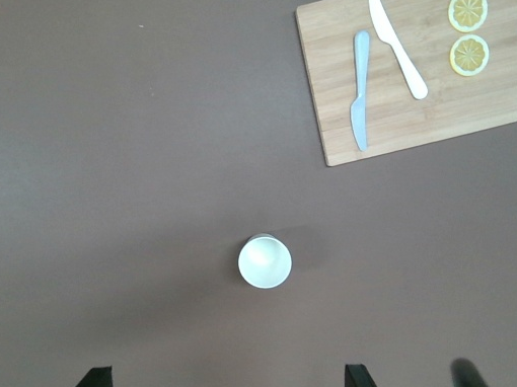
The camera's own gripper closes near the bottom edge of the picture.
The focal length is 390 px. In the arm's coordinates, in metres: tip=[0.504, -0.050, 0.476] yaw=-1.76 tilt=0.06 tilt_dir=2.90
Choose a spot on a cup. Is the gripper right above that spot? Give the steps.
Cup: pixel (265, 257)
Where the gripper would land: (245, 213)
Gap right in the image ≈ 0.028 m
Gap up in the image ≈ -0.055 m
Image right, in the arm's axes = (cos(yaw), sin(yaw)) = (cos(-1.76), sin(-1.76)) = (-0.188, -0.982)
Image up, in the arm's axes = (-sin(yaw), cos(yaw)) = (0.982, -0.188)
Move = gap right * image right + gap up * image up = 0.028 * (-0.188, -0.982) + (-0.055) * (0.982, -0.188) = (-0.059, -0.017) m
Goal = tip + move = (0.504, -0.050) + (-0.059, -0.017) = (0.445, -0.067) m
Distance to move = sqrt((-0.059)^2 + (-0.017)^2) = 0.061 m
Lined up (within 0.02 m)? 0.061 >= 0.02, so no
